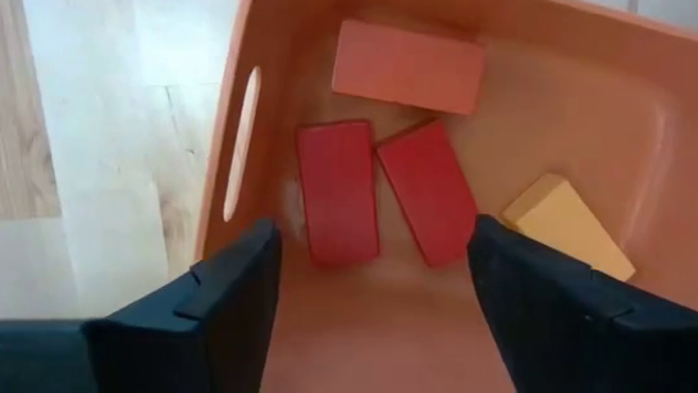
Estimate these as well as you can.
I'd like to know the width of the red bar block located at (333, 144). Measure in centimetres. Tell me briefly.
Around 3.1 cm, I'd say.
Edge to edge, how wide is the orange block located at (401, 67) in centimetres? Tell me briefly.
2.8 cm wide.
How long is the red bar block located at (333, 144) from one end to the other in centimetres? Tell me briefly.
6.5 cm.
how far between the orange block located at (401, 67) and the red bar block located at (333, 144)
Measure in centimetres. Tell me briefly.
It's about 4.3 cm.
What's the overall length of the orange block located at (401, 67) in centimetres? Tell me briefly.
Around 6.1 cm, longest side.
